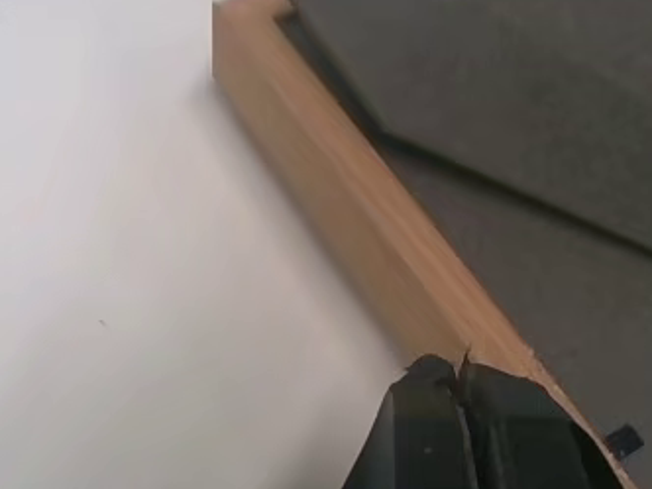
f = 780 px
Which one's nearer, the surface at (488,205) or the surface at (215,220)? -> The surface at (488,205).
Please verify whether the lens is less than 30 cm from the surface at (256,352). Write 1 for yes and 0 for no. -> 1
What is the Euclidean distance between the surface at (128,273) and the surface at (321,195)? Report lengths in centimetres. -> 4.0 cm.
Give the depth of the surface at (321,195) relative to the camera. Report lengths in centimetres. -> 15.4 cm.
If I'm looking through this camera, how far away is the surface at (323,397)? Report lengths in centimetres. -> 14.3 cm.
Camera distance of the surface at (128,273)? Report lengths in centimetres. -> 15.4 cm.
Roughly how far is the surface at (215,220) from the surface at (488,205) in the actual scene? Report lengths in centimetres. -> 5.6 cm.
